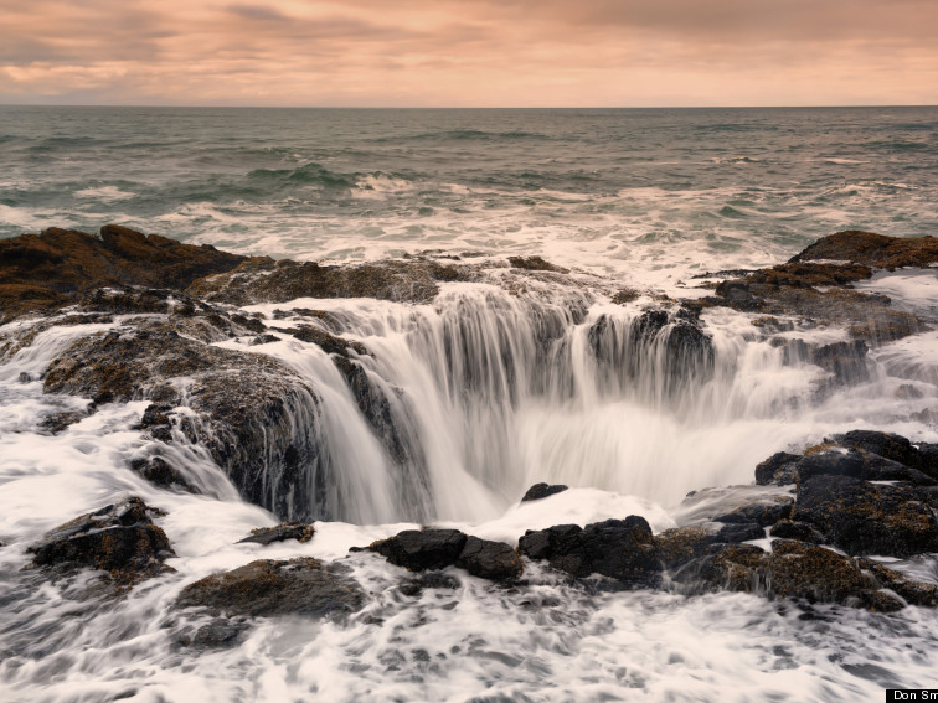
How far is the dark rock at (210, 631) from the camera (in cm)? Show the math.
Endpoints: (180, 634), (246, 631)
Actual span ≈ 36.8 cm
Span in the image = √((246 − 180)² + (634 − 631)²) = 66 px
Focal length ≈ 640 px
Distance from the camera = focal length × actual span / span in the image = 640 × 36.8 / 66 = 356.8 cm
